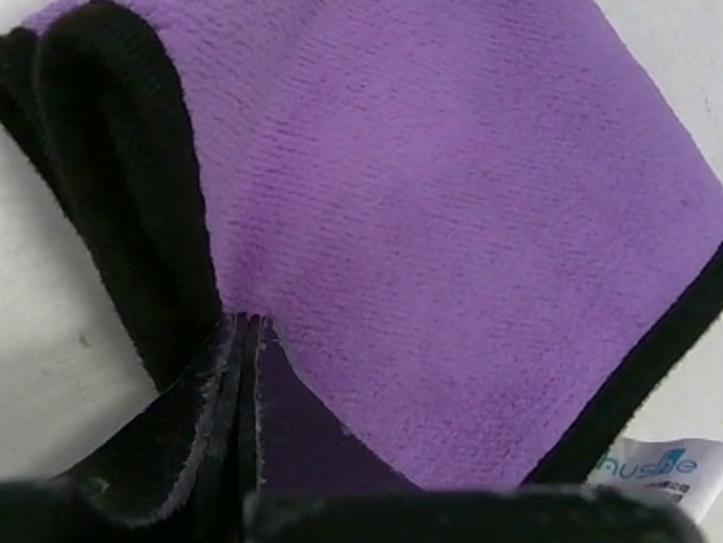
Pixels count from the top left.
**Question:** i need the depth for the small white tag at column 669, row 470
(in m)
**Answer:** It's about 0.211 meters away.

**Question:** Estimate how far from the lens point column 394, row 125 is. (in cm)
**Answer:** About 17.2 centimeters from the camera.

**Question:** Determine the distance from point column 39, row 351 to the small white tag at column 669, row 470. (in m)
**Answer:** Best guess: 0.163 meters.

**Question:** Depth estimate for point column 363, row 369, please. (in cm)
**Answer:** Somewhere near 16.5 centimeters.

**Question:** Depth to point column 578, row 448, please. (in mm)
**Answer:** Roughly 188 millimeters from the viewpoint.

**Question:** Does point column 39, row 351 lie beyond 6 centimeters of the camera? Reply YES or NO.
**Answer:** YES.

